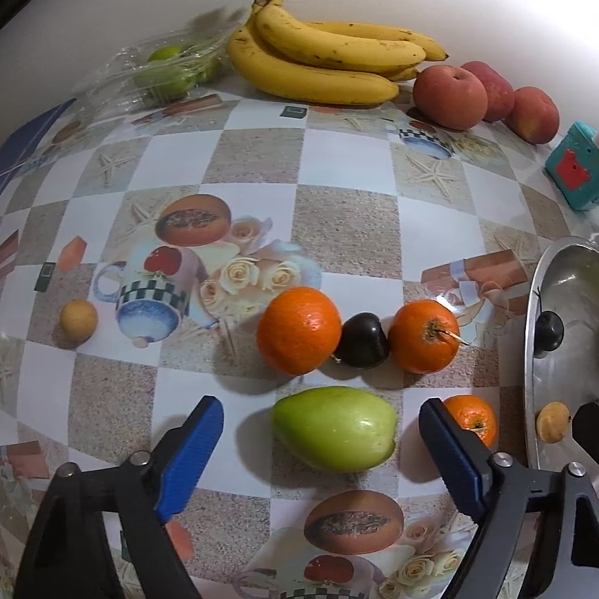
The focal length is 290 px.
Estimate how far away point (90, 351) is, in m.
0.137
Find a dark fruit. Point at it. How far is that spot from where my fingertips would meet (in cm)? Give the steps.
Where the fingertips would meet: at (318, 395), depth ≈ 13.1 cm
Dark fruit: at (364, 346), depth ≈ 13.4 cm
Ahead = object depth − fingertip depth = 13.4 − 13.1 = 0.3 cm
Right of the fingertips ≈ 2.2 cm
Down from the fingertips ≈ -2.2 cm
Straight-line distance = √(ahead² + right² + down²) = √(0.3² + 2.2² + (-2.2)²) = 3.1 cm
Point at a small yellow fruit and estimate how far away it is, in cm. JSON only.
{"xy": [78, 318], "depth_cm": 12.3}
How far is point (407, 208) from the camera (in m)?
0.179
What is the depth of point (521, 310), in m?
0.168
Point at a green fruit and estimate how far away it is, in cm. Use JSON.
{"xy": [338, 428], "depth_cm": 10.7}
